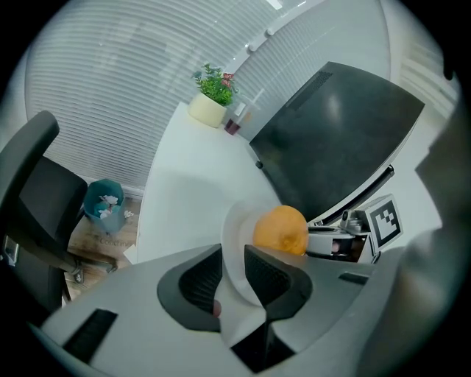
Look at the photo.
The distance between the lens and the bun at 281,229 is 11.4 centimeters.
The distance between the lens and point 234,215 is 15.5 centimeters.
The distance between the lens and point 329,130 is 20.1 centimeters.
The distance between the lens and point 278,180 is 29.3 centimeters.
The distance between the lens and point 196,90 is 34.5 centimeters.
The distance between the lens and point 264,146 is 34.8 centimeters.
